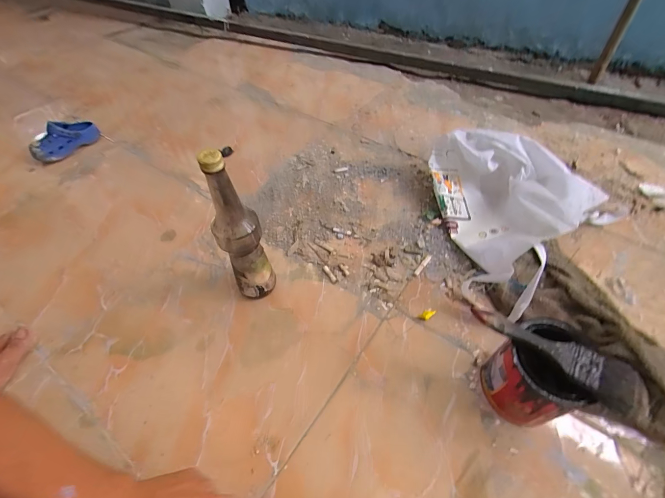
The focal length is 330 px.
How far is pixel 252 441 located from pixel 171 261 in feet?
1.229

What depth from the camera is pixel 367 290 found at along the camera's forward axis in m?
0.598

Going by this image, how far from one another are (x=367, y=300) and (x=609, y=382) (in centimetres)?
33.5

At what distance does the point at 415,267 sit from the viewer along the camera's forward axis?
62.0 centimetres

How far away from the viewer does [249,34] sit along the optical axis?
1304 millimetres

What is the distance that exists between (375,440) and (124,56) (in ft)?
5.686

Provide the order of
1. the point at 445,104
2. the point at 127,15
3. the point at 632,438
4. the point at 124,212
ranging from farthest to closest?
the point at 127,15, the point at 445,104, the point at 124,212, the point at 632,438

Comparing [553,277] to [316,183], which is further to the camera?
[316,183]

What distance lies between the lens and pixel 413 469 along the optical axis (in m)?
0.428

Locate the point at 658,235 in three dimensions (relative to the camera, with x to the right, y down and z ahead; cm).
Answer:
(65.1, -2.8, 65.5)

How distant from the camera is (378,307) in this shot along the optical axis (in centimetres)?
57.7

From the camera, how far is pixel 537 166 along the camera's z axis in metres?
0.677

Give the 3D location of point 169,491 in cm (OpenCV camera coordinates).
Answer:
(-15.1, 22.6, 30.6)

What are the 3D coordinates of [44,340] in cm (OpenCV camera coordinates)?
(-48.0, 15.2, 54.7)

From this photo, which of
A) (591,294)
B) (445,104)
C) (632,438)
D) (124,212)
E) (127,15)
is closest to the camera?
(632,438)

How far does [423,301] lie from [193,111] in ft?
3.360

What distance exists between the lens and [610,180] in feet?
2.480

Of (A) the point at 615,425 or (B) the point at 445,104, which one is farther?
(B) the point at 445,104

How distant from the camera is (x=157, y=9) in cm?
156.2

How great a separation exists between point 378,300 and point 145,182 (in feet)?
2.106

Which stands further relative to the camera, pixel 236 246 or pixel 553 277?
pixel 553 277

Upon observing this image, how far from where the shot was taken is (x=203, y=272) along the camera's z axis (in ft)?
2.086

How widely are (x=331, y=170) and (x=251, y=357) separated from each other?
1.590 feet
